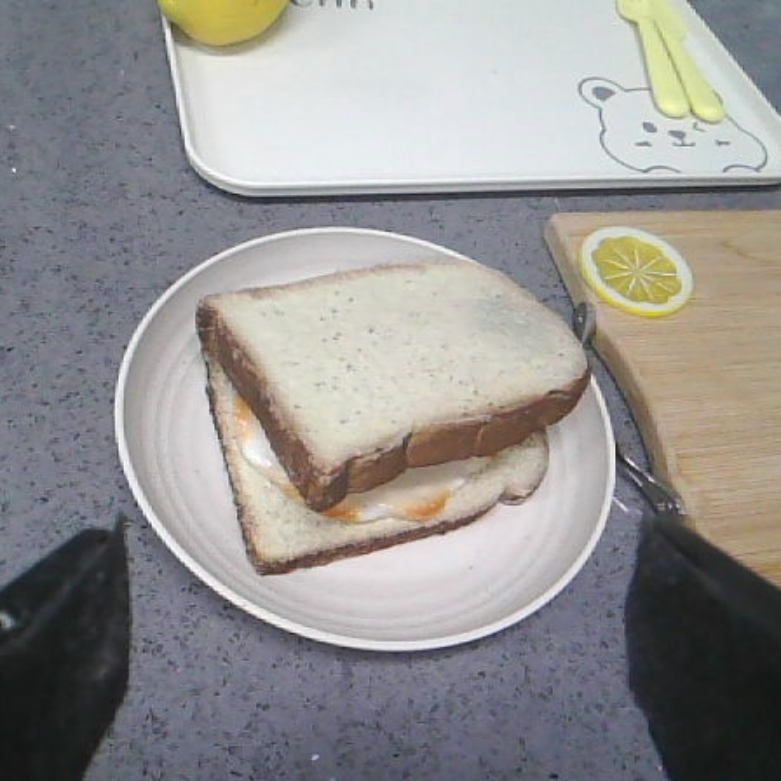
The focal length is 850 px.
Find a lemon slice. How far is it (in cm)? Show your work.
Location: (631, 269)
Edge pixels: (581, 248), (689, 294)
Size in pixels = sqrt((689 - 581)**2 + (294 - 248)**2) = 117 px
Physical size ~ 5.9 cm
Depth = focal length * physical size / size in pixels = 850 * 5.9 / 117 = 42.9 cm
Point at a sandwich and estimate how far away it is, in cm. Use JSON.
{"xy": [384, 400], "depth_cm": 30.4}
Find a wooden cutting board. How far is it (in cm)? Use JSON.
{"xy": [780, 396], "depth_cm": 40.6}
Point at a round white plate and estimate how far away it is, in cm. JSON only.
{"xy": [462, 584], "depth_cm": 32.3}
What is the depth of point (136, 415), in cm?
32.5
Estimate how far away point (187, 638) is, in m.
0.296
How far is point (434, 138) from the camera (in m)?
0.490
